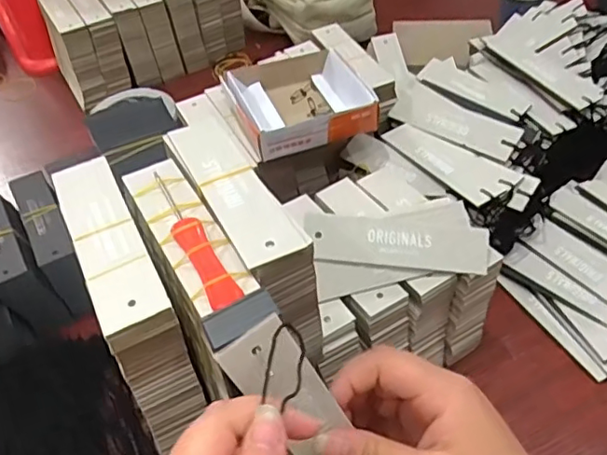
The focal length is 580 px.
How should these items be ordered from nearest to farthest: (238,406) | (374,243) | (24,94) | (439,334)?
(238,406)
(374,243)
(439,334)
(24,94)

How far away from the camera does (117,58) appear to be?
29.34 inches

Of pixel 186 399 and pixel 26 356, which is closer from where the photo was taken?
pixel 186 399

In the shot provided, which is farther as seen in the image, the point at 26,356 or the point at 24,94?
the point at 24,94

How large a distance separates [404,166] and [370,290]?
16.9 cm

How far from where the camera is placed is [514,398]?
0.454 metres

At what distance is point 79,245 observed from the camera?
0.983 feet

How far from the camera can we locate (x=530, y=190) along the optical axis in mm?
483

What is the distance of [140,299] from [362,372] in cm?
11.2

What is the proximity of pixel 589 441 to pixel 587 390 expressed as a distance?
0.040 metres

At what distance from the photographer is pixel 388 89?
23.14 inches

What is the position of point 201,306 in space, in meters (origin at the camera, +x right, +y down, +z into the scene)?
(-0.047, 0.037, 0.270)

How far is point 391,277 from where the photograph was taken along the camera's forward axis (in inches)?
15.53

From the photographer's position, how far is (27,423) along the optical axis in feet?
1.415

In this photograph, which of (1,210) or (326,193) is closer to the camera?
(326,193)

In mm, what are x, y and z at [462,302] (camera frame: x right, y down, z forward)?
(113, 53, 414)

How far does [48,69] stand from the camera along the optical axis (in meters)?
0.836

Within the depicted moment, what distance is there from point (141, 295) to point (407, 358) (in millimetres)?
132

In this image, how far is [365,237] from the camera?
393 millimetres

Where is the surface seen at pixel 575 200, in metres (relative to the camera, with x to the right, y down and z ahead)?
(0.249, -0.024, 0.532)

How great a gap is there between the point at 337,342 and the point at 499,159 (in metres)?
0.238

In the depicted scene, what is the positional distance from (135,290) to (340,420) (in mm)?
117

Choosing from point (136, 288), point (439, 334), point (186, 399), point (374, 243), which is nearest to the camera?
point (136, 288)
